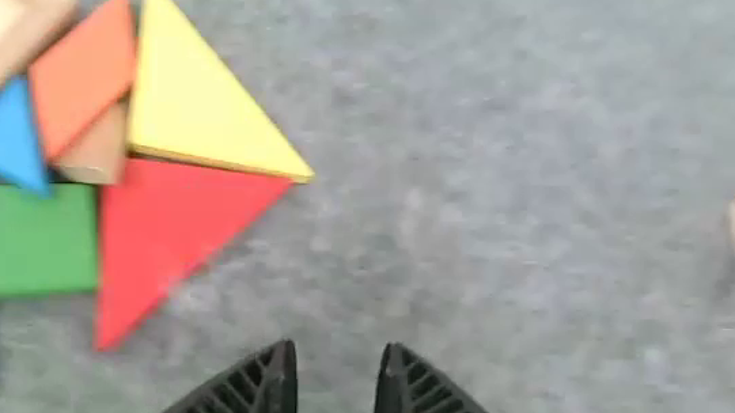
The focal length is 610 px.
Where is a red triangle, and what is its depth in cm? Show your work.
Position in the image: (171, 231)
Edges: (121, 183), (197, 268)
Size in the image = sqrt((197 - 121)**2 + (268 - 183)**2) = 114 px
Real size ~ 4.0 cm
Depth = focal length * real size / size in the image = 610 * 4.0 / 114 = 21.4 cm
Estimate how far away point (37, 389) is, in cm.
19.2
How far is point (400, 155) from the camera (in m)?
0.264
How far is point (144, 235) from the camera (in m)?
0.212
